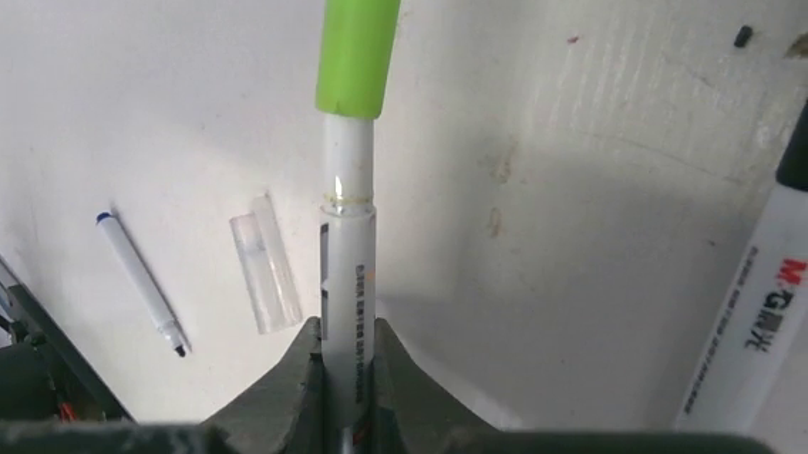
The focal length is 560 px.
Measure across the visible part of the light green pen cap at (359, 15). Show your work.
Actual size ≈ 1.1 cm
Edge pixels: (324, 12), (396, 20)
Size in pixels = √((396 - 324)² + (20 - 12)²) = 72 px
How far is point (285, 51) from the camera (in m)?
0.161
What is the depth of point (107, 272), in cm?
30.0
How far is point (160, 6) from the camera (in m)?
0.205
